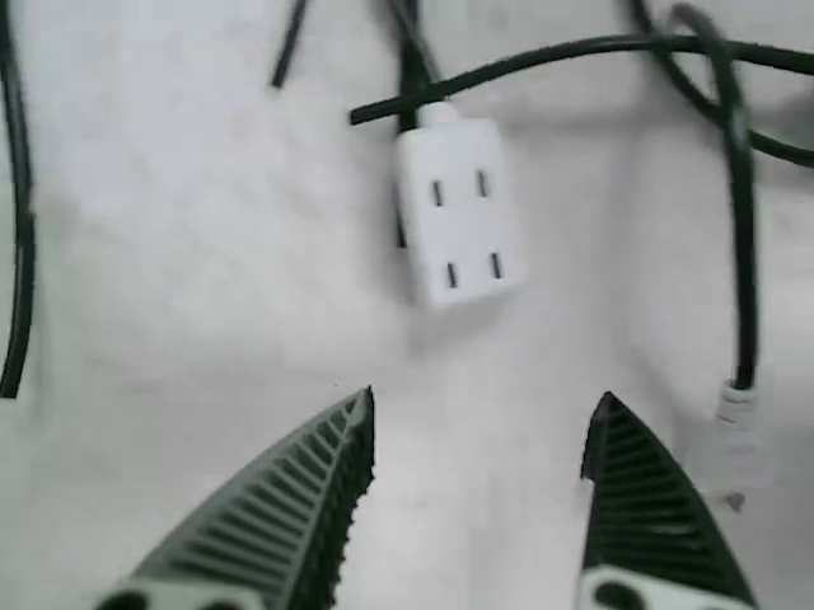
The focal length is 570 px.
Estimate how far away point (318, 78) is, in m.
0.175
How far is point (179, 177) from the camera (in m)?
0.184
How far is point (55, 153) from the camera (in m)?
0.187
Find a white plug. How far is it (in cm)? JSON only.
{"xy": [735, 430], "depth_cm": 17.9}
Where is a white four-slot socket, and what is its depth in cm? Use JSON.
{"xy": [459, 230], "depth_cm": 16.7}
